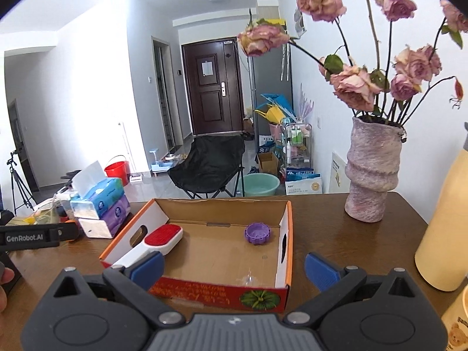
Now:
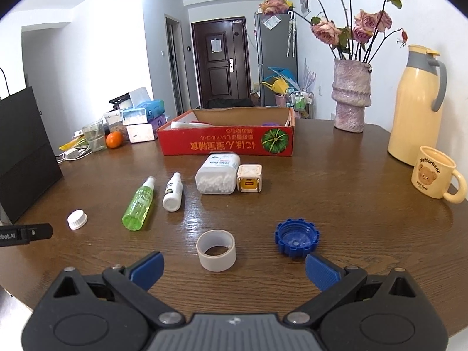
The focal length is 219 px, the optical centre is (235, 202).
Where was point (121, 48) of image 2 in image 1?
[105, 76]
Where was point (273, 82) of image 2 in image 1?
[267, 110]
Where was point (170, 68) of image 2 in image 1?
[159, 95]
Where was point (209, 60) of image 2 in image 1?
[200, 84]
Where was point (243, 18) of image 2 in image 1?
[235, 39]
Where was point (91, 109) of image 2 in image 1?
[78, 142]
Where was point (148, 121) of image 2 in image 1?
[100, 217]
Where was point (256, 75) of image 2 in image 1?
[249, 100]
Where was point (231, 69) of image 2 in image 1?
[223, 94]
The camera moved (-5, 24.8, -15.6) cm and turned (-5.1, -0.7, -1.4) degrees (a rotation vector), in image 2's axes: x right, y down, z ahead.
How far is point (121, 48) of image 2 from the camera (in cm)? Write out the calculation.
In image 1: (105, 76)
Lens distortion: too large to triangulate
Depth ≈ 213.0 cm
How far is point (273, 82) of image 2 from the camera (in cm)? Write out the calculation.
In image 1: (267, 110)
Lens distortion: too large to triangulate
Depth ≈ 258.4 cm
